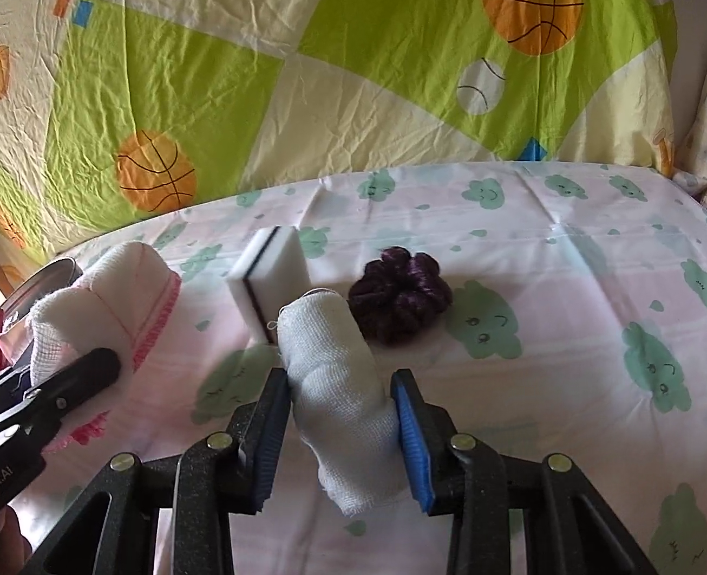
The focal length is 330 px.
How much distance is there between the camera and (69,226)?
0.482 metres

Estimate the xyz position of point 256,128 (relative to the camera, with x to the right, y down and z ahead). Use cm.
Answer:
(-12.1, -20.3, 37.5)

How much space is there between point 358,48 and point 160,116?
0.872 ft

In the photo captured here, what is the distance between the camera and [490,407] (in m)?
0.146

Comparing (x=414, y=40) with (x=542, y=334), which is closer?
(x=542, y=334)

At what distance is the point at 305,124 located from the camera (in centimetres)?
37.6

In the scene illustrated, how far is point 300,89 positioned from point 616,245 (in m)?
0.367

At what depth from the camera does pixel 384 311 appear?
0.603ft

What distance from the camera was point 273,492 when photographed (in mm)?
132

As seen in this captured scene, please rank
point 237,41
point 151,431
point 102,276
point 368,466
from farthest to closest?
1. point 237,41
2. point 151,431
3. point 102,276
4. point 368,466

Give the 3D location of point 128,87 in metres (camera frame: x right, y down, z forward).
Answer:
(-0.295, -0.269, 0.306)

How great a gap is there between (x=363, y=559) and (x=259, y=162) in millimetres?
440

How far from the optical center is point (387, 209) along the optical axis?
1.055 ft

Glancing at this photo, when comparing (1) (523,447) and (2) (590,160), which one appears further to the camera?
(2) (590,160)

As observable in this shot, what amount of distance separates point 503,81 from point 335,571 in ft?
1.467

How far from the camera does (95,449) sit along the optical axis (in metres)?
0.158

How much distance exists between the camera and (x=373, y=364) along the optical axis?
117 millimetres

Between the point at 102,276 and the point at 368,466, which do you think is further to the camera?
the point at 102,276

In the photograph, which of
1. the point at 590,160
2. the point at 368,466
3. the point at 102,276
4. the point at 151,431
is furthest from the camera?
the point at 590,160

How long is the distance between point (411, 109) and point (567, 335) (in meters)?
0.310

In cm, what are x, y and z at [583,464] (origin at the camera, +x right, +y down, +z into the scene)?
(10.5, 7.8, 10.7)

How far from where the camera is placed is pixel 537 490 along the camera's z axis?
62 mm

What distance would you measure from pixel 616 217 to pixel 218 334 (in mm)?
364
